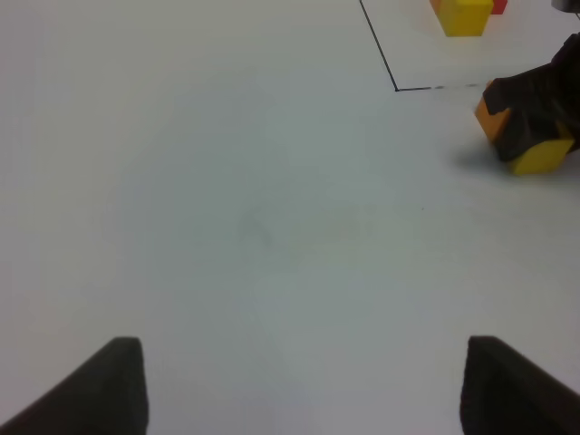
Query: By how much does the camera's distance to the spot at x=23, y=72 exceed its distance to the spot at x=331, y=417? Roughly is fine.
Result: ~7 inches.
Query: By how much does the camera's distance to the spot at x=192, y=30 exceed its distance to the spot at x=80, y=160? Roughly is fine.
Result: ~5 inches.
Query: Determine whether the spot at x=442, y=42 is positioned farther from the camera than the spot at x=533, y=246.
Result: Yes.
